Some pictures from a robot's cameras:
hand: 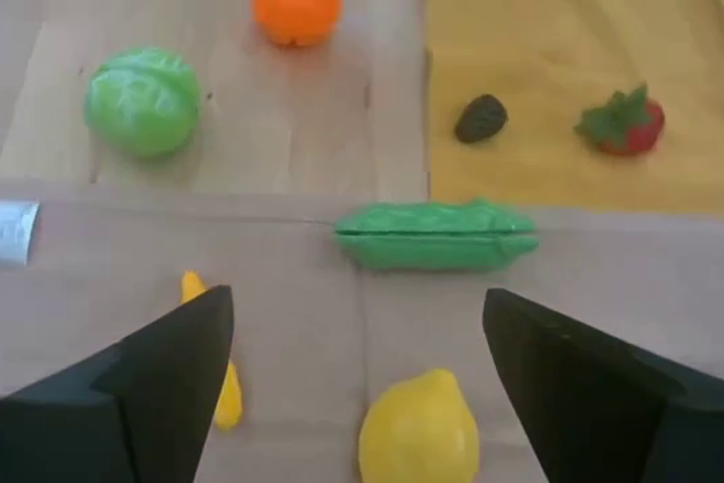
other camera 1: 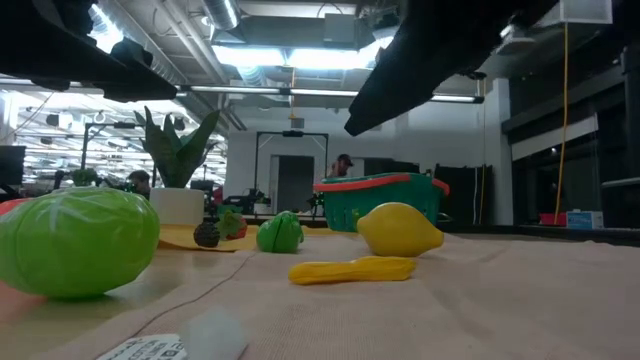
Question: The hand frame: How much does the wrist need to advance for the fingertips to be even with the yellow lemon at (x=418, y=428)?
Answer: 1.0 inches

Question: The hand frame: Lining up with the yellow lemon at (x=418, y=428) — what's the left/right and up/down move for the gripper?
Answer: Right by 1.0 inches, down by 2.4 inches

